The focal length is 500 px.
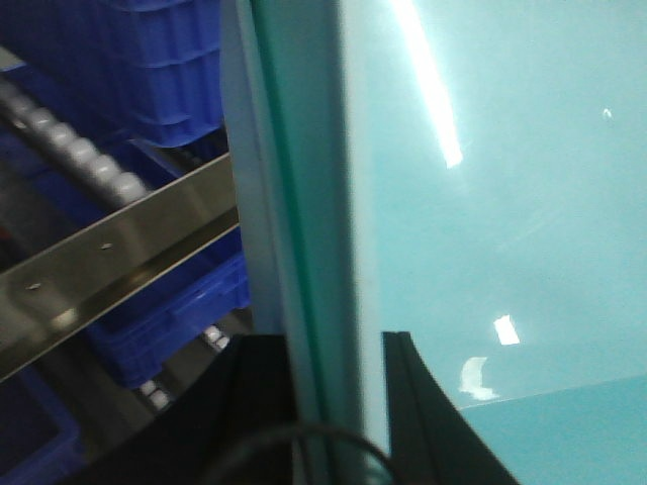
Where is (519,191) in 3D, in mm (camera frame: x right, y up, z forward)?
(84, 11, 203)

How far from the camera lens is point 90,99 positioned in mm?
530

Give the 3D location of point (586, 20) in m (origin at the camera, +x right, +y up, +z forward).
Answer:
(0.119, 0.086, 0.218)

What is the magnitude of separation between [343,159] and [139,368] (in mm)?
834

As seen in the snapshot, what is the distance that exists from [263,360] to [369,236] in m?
0.03

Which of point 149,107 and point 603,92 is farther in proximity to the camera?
point 149,107

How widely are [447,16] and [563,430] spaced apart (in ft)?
0.55

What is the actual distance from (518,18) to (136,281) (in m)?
0.38

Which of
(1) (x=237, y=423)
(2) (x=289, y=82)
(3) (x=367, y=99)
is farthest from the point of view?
(3) (x=367, y=99)

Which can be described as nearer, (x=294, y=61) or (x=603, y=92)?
(x=294, y=61)

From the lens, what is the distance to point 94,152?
0.55 metres

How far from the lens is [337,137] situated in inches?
3.46

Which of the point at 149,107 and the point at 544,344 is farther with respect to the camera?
the point at 149,107

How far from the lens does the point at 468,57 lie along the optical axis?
0.630 feet

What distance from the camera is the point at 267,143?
11.1cm

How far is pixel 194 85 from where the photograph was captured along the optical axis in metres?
0.47

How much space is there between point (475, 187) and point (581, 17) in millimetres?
94

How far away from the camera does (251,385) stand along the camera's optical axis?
3.49 inches

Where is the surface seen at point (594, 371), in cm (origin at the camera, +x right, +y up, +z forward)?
(12.1, -6.5, 21.5)

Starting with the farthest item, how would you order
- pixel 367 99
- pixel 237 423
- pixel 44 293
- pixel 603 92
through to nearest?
pixel 44 293
pixel 603 92
pixel 367 99
pixel 237 423

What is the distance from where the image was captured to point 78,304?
1.381ft

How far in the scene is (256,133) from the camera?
0.381 ft

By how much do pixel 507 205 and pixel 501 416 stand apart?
84mm
